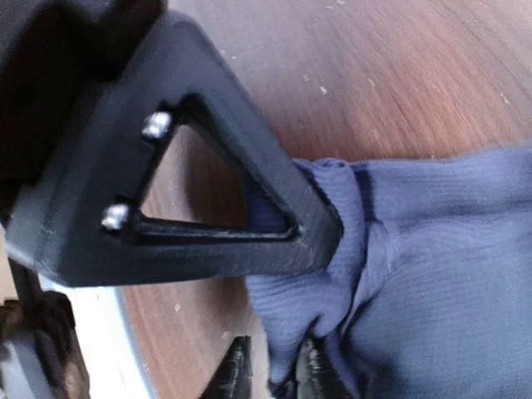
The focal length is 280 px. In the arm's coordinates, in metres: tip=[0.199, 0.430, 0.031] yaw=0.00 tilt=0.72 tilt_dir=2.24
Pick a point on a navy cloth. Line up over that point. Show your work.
Navy cloth: pixel (420, 302)
Where the gripper would land: (274, 348)
Gap right in the image ≈ 0.049 m
Gap up in the image ≈ 0.019 m
Image right, in the arm's axes = (cos(yaw), sin(yaw)) = (cos(0.00), sin(0.00)) = (1.000, 0.000)
Image up, in the arm's axes = (-sin(yaw), cos(yaw)) = (0.000, 1.000)
Move = gap right × image right + gap up × image up = 0.049 × (1.000, 0.000) + 0.019 × (0.000, 1.000) = (0.049, 0.019) m
Goal = tip + move = (0.199, 0.430) + (0.049, 0.019) = (0.248, 0.449) m
Distance to move = √(0.049² + 0.019²) = 0.053 m
Lined up already (within 0.02 m)? 0.053 ≥ 0.02, so no
